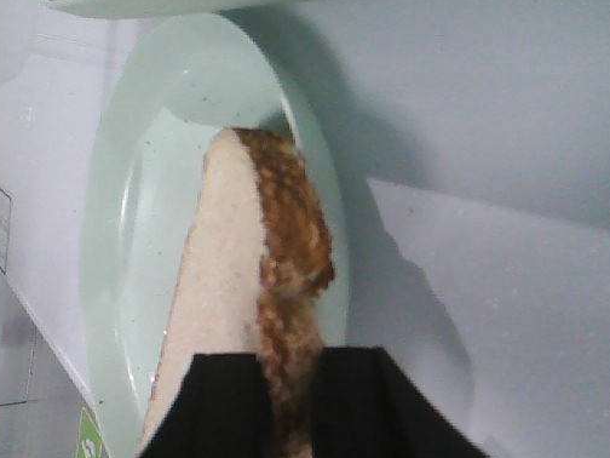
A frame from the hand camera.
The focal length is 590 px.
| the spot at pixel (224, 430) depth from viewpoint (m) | 0.09 |
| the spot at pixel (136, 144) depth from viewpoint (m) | 0.27 |
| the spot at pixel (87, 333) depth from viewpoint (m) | 0.29 |
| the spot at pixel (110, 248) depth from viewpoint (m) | 0.29 |
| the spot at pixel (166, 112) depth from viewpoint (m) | 0.25 |
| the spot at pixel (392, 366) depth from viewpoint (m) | 0.11 |
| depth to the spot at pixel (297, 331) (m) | 0.11 |
